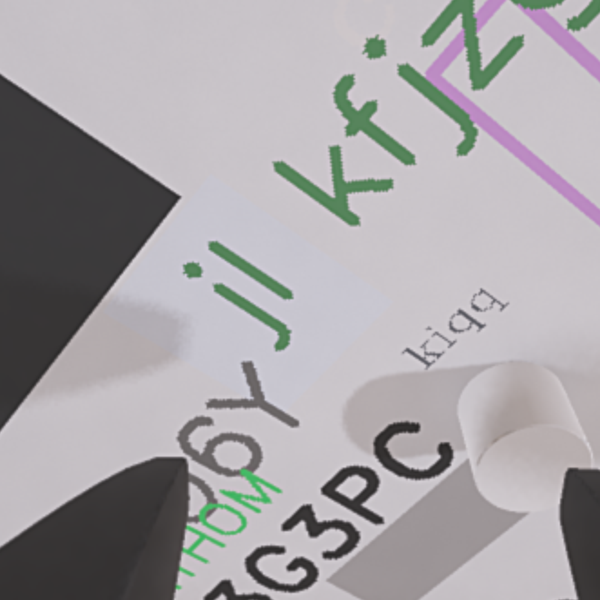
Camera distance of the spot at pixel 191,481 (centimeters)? 22.8
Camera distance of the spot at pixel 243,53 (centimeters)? 16.6
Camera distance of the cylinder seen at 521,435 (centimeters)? 18.7
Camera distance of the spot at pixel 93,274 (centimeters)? 19.4
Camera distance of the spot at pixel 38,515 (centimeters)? 23.5
